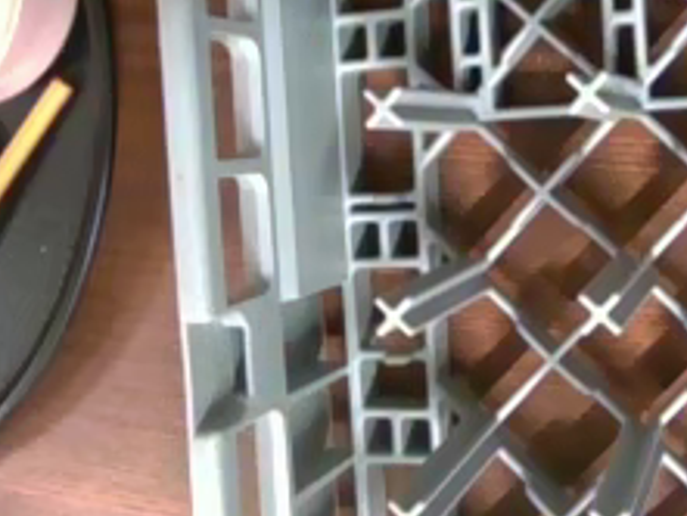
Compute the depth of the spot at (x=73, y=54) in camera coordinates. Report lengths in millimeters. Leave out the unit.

396

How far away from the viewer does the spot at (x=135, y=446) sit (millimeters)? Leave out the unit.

415

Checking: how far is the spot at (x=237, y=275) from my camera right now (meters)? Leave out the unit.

0.306

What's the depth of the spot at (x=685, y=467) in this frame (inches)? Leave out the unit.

12.6

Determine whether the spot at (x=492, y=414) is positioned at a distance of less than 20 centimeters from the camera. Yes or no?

no

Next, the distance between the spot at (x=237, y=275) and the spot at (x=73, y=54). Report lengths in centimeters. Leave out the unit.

14.3

